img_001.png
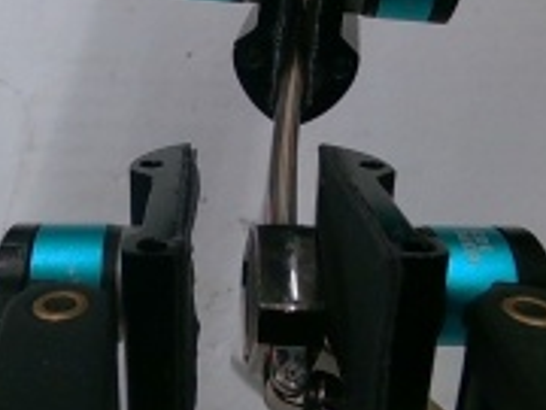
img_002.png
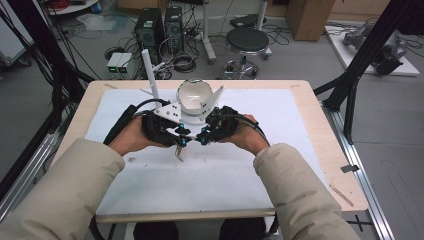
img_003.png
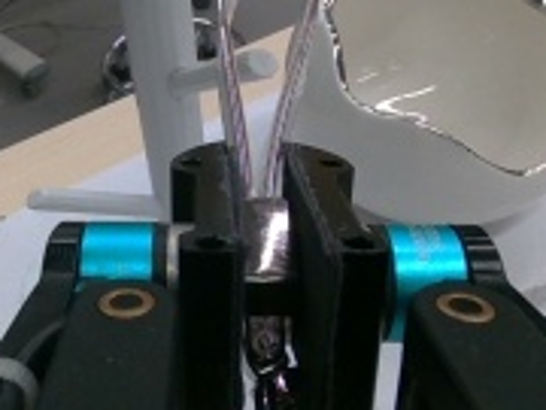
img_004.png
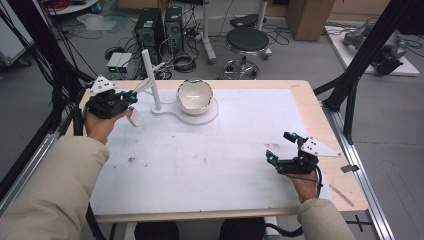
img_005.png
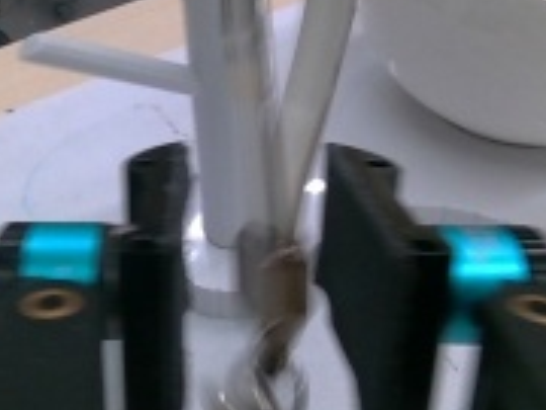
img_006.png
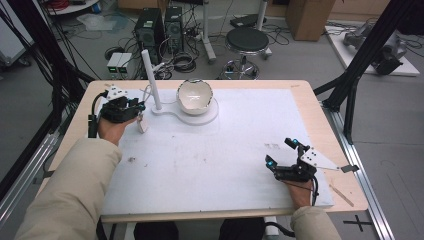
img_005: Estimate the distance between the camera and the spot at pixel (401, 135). 0.265 m
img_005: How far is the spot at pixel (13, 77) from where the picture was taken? 0.335 m
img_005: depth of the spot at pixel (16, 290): 0.069 m
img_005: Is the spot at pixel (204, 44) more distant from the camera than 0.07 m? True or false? true
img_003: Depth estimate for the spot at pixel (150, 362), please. 0.063 m
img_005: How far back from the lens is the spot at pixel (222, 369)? 0.213 m
